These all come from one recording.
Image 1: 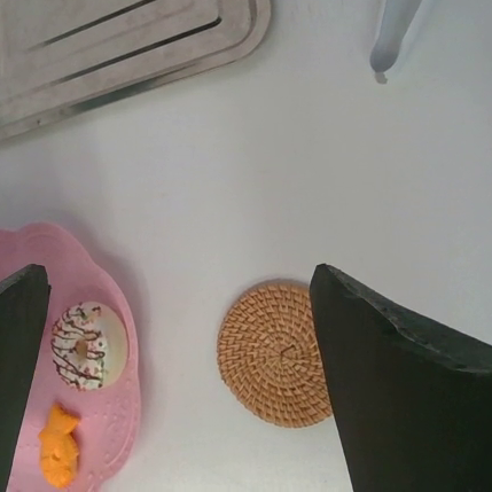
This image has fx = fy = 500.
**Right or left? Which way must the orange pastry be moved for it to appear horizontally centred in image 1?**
right

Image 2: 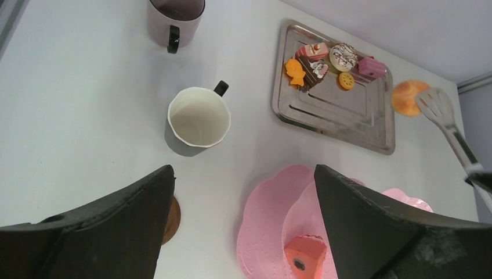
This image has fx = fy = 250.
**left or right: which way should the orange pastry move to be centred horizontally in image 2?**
left

